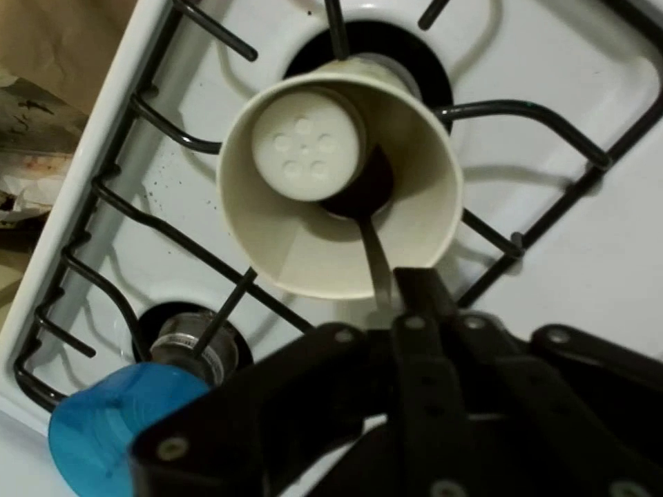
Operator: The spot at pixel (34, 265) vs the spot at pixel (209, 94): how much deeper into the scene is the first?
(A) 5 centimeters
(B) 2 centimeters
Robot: (A)
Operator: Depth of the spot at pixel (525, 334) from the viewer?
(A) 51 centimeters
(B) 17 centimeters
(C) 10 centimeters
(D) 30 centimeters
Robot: (D)
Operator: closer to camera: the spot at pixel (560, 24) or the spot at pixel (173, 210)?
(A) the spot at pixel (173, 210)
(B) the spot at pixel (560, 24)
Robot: (B)
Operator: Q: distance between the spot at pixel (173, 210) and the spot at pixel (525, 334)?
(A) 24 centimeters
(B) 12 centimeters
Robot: (A)
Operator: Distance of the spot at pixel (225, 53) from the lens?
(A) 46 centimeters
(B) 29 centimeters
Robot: (B)
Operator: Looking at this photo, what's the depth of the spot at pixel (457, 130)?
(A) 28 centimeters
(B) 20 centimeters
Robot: (A)
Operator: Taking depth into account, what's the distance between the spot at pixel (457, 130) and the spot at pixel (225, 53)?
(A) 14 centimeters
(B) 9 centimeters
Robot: (A)
